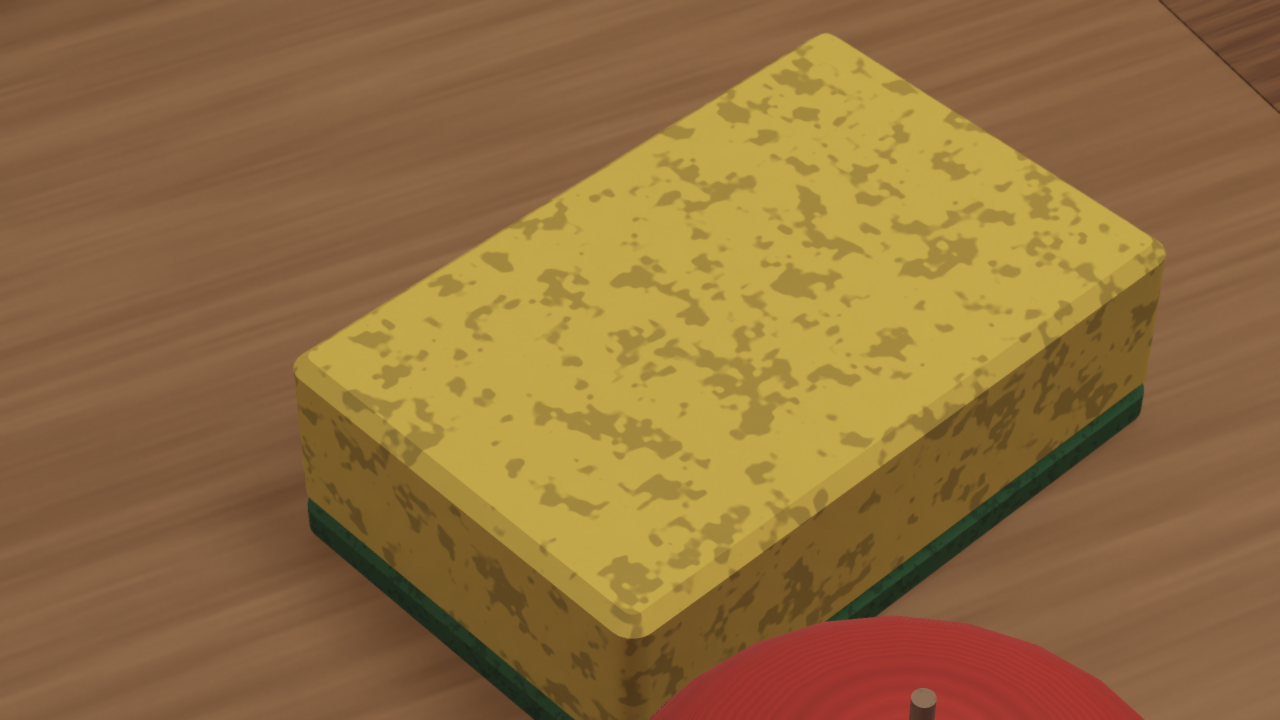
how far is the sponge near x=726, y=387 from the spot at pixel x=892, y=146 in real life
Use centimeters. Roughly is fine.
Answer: Looks like 5 cm.
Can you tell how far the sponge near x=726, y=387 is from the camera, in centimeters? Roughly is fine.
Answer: Looks like 41 cm.
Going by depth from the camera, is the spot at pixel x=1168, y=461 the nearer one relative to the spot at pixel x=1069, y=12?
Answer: yes
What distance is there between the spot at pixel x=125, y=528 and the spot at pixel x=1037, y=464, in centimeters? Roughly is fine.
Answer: ~12 cm
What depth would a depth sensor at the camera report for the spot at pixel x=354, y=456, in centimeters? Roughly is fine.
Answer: 41 cm, roughly.
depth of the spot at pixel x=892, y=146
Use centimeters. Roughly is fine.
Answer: It's about 44 cm away.
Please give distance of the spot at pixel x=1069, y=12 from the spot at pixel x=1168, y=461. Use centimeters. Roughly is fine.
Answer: Just about 10 cm.
